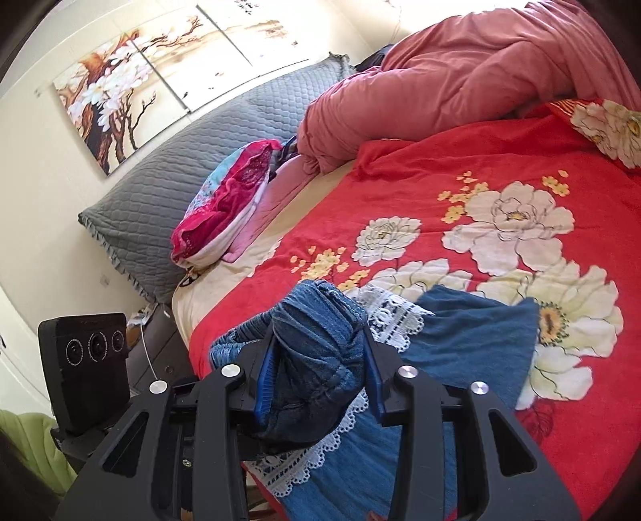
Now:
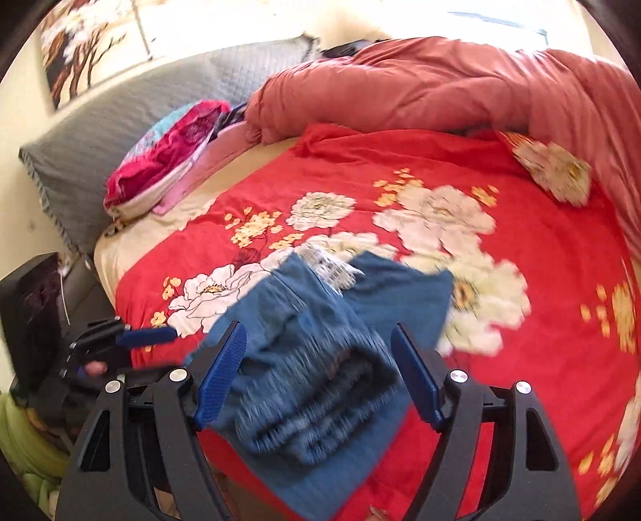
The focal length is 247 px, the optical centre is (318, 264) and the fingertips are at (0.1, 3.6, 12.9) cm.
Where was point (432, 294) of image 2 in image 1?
[514, 334]
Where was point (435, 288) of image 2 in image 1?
[517, 325]
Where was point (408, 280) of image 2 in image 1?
[485, 317]
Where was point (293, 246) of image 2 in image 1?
[359, 286]
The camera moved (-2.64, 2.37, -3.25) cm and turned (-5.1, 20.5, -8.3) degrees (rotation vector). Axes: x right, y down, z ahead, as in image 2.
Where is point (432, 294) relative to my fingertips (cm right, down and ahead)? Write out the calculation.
Same point in image 1: (514, 334)
Lens distortion: too large to triangulate
Estimated depth ≈ 20.1 cm
Right of the camera ≈ 10.2 cm
Down from the camera ≈ 2.7 cm
From the fingertips = (right, down, depth) - fingertips = (10.2, 2.7, 20.1) - (0.1, 3.6, 12.9) = (10.1, -0.9, 7.2) cm
Would closing now pinch that exact spot? no
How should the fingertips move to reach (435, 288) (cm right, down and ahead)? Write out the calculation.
Same point in image 1: (517, 325)
Lens distortion: too large to triangulate
Estimated depth ≈ 20.4 cm
Right of the camera ≈ 10.6 cm
Down from the camera ≈ 2.2 cm
From the fingertips = (right, down, depth) - fingertips = (10.6, 2.2, 20.4) - (0.1, 3.6, 12.9) = (10.5, -1.4, 7.5) cm
Would closing now pinch that exact spot? no
